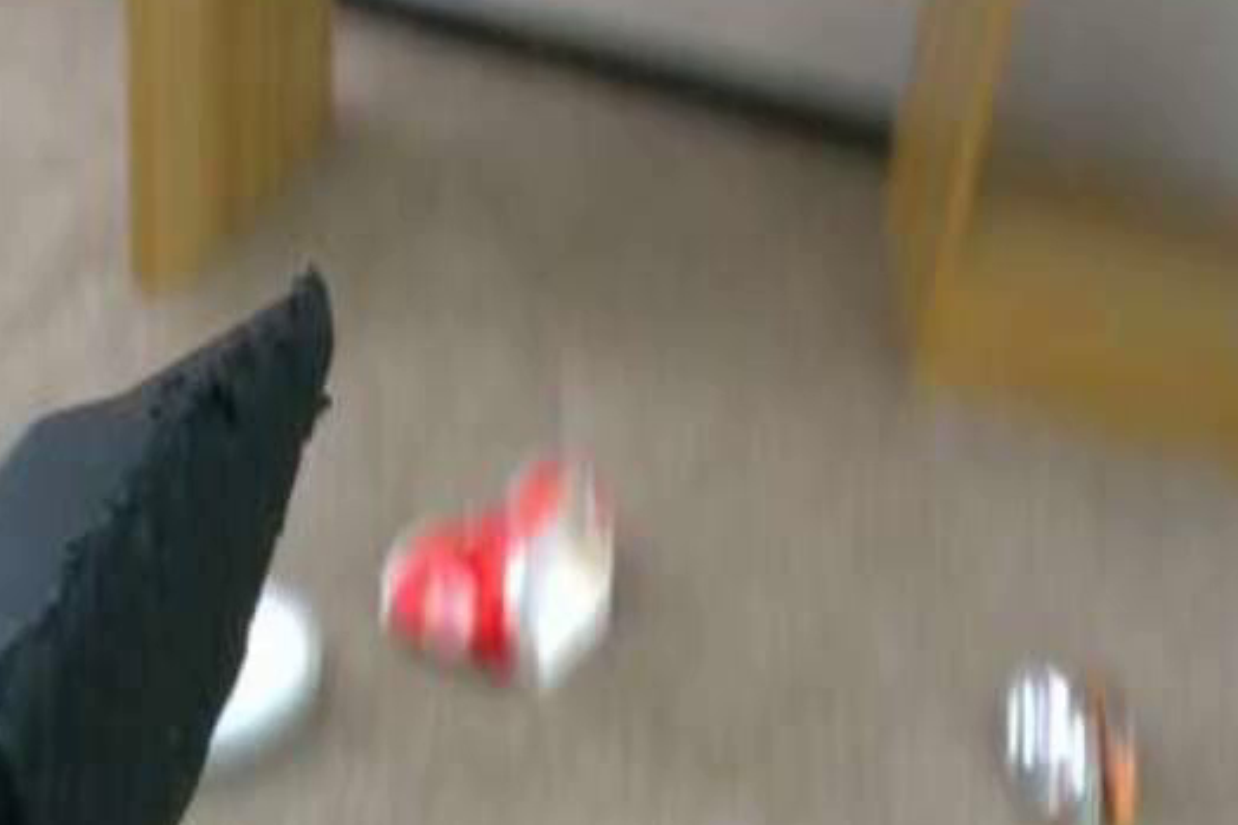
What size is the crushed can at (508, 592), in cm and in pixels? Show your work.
Physical size ≈ 13.3 cm
Opposite edges: (414, 646), (611, 535)
Size in the image = √((611 - 414)² + (646 - 535)²) = 226 px
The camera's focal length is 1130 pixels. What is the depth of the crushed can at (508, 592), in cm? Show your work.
Depth = focal length · physical size / size in the image = 1130 · 13.3 / 226 = 66.5 cm
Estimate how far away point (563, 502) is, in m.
0.735
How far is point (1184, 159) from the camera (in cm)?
142.8
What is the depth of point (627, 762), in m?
0.650
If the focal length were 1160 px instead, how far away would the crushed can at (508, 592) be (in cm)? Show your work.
Depth = focal length · physical size / size in the image = 1160 · 13.3 / 226 = 68.3 cm
